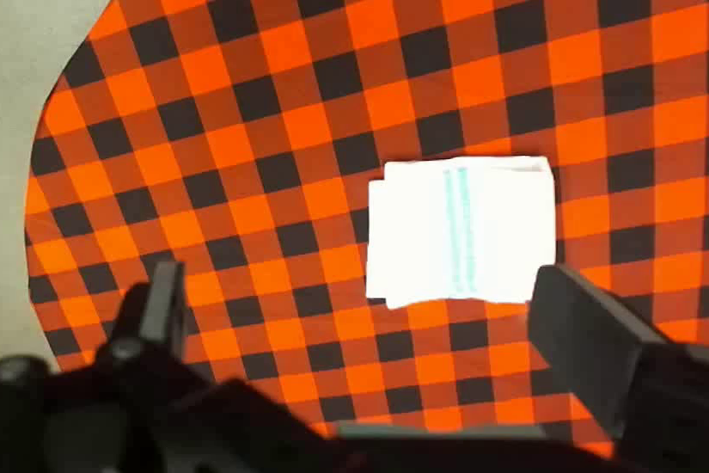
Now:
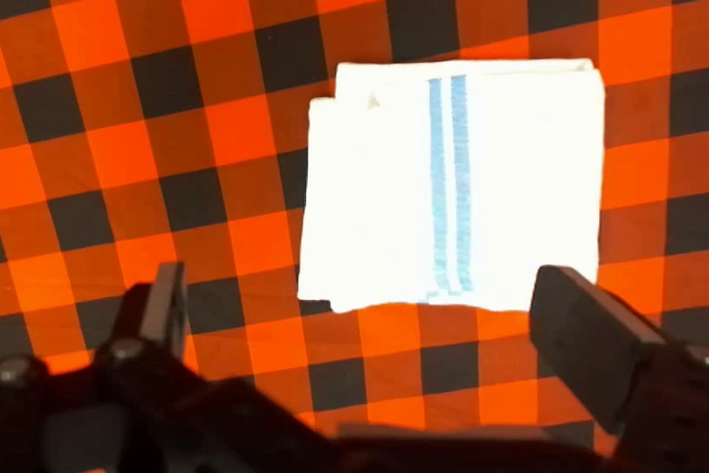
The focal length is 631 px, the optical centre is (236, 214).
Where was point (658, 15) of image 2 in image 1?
[596, 122]
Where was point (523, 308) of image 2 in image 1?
[517, 302]
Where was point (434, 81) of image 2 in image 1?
[447, 171]
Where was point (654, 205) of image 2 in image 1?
[600, 234]
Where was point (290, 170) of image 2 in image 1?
[358, 221]
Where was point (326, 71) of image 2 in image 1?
[379, 163]
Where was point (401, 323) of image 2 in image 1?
[435, 310]
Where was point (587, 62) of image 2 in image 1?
[542, 158]
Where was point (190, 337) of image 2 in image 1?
[298, 320]
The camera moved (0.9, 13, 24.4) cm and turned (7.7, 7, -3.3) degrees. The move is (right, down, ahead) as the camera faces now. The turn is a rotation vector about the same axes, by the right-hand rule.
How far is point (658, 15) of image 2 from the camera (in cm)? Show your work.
Match in image 1: (596, 122)
Lens distortion: small
Corrected for the turn = (596, 122) rotated by (-7.7, -7, 3.3) degrees = (500, 228)
Shift in y = 228 - 15 = 213 px
Pixels from centre = 228 - 214 = 14 px
Depth = (focal length * move down - pixels from centre * move ahead) / shift = (631 * 13 - 14 * 24.4) / 213 = (8203 - 341.6) / 213 = 7861.4 / 213 = 36.9 cm
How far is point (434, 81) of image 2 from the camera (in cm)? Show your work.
Match in image 1: (447, 171)
Lens distortion: small
Corrected for the turn = (447, 171) rotated by (-7.7, -7, 3.3) degrees = (364, 266)
Shift in y = 266 - 81 = 185 px
Pixels from centre = 266 - 214 = 52 px
Depth = (focal length * move down - pixels from centre * move ahead) / shift = (631 * 13 - 52 * 24.4) / 185 = (8203 - 1268.8) / 185 = 6934.2 / 185 = 37.5 cm
